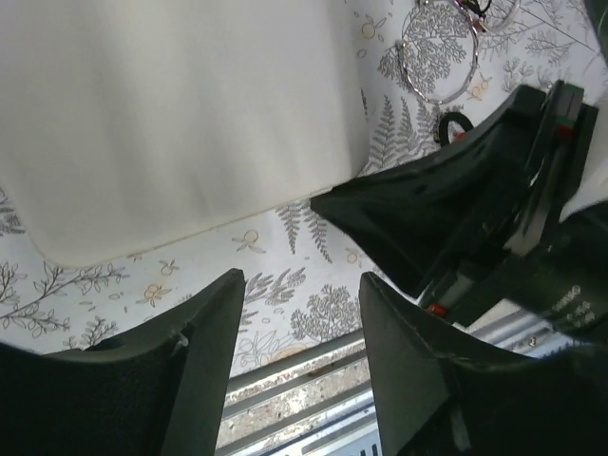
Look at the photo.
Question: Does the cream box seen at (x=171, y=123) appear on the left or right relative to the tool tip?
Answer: Pretty sure it's left.

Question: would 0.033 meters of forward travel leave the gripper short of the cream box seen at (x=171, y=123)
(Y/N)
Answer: Y.

